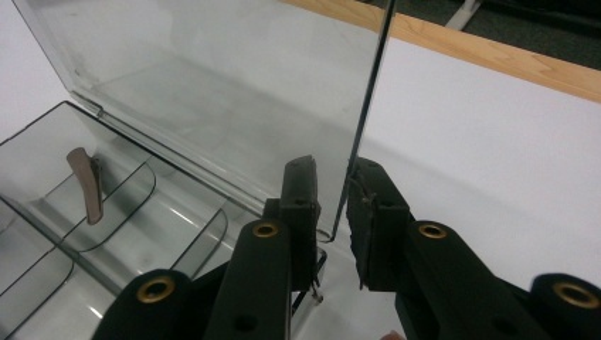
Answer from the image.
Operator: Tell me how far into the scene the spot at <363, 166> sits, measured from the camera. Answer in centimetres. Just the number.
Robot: 9.8
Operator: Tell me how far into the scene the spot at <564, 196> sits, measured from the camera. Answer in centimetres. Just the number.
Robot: 19.1
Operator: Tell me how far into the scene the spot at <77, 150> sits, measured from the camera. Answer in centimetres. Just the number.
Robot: 19.8
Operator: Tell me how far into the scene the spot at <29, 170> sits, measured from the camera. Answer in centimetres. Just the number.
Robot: 18.2
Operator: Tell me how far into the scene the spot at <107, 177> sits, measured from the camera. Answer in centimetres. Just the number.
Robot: 20.5
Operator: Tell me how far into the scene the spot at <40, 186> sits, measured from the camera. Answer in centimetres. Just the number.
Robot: 19.3
